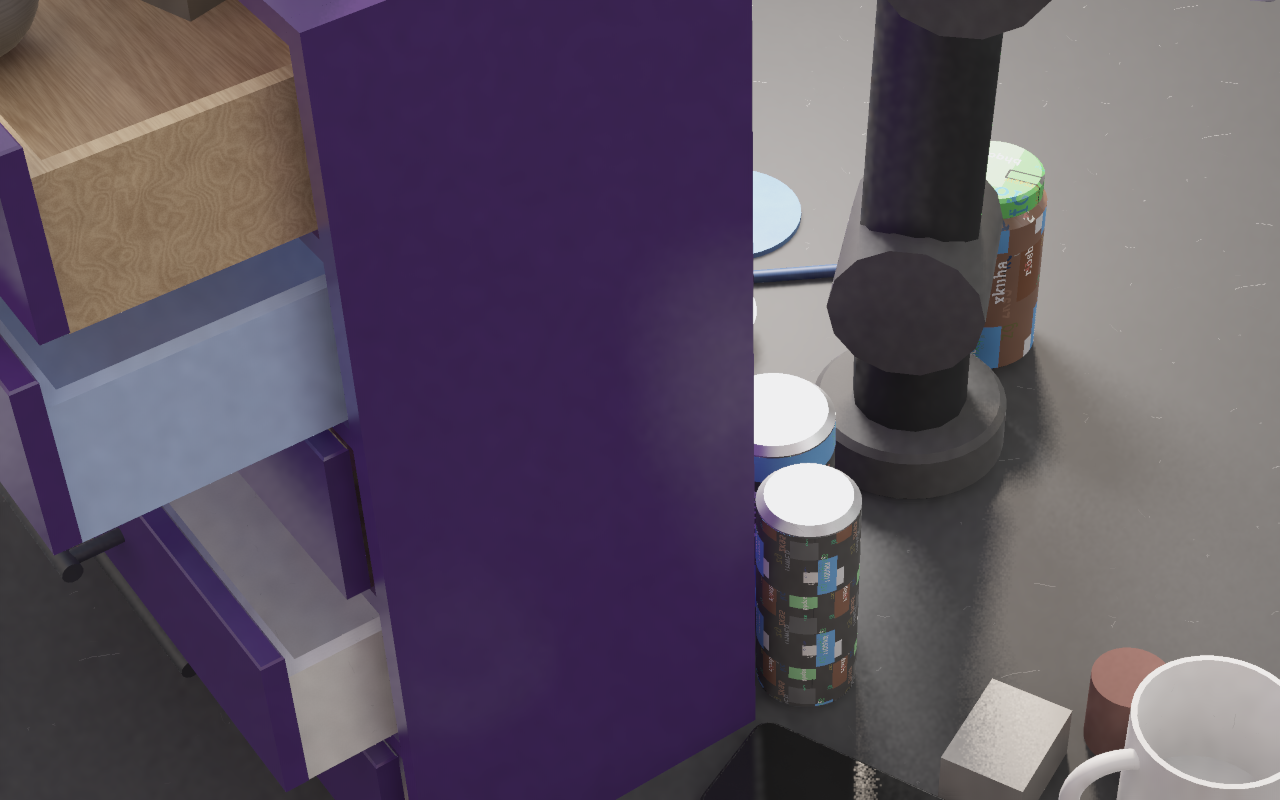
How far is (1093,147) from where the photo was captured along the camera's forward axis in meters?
1.596

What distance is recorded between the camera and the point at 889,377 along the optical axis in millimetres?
1311

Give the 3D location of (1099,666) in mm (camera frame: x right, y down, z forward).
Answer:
(234, 136, 1179)

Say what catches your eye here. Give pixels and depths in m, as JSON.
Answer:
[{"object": "can", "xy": [807, 583], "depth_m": 1.158}]

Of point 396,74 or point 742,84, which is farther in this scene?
point 742,84

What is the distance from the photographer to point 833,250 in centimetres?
152.0

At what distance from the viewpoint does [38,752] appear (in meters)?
1.220

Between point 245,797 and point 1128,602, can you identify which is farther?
point 1128,602

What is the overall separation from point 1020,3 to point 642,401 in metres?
0.240

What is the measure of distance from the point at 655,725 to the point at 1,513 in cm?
43.8

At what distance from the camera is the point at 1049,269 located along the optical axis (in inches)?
58.93

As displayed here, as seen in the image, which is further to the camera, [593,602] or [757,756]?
[757,756]

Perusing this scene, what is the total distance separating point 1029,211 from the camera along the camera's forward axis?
1.353 meters

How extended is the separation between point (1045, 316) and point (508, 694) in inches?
20.82

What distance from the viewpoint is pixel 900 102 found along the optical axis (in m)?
1.190

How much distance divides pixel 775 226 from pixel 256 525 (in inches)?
19.18

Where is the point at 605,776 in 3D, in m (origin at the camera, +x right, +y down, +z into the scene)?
(-0.017, 0.189, 1.166)

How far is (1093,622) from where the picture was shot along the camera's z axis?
126.3cm
